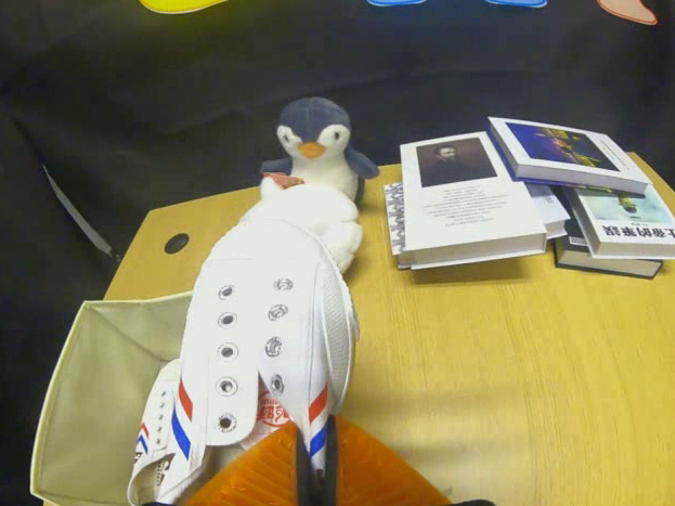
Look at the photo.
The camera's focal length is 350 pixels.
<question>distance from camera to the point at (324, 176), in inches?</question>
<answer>About 19.9in.</answer>
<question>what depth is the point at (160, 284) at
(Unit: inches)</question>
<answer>Around 22.9in.</answer>
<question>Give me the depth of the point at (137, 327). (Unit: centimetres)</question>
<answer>Approximately 34.6cm.</answer>
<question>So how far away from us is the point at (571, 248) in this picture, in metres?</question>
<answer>I'd estimate 0.395m.</answer>
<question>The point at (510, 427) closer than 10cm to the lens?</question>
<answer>no</answer>
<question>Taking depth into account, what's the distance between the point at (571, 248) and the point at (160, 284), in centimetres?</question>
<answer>It's about 65.5cm.</answer>
